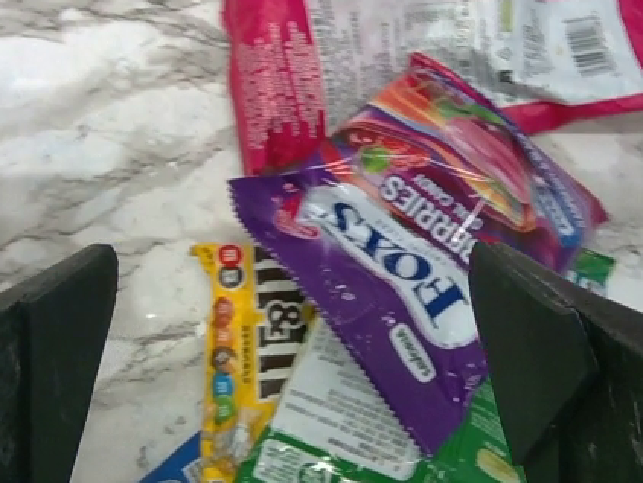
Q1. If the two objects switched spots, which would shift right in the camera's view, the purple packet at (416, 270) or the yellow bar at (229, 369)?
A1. the yellow bar

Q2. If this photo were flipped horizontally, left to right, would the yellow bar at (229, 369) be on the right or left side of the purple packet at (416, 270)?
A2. right

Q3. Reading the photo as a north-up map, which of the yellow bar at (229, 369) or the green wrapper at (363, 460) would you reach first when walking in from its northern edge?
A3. the yellow bar

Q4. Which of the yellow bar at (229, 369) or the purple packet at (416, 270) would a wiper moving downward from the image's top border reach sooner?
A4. the purple packet

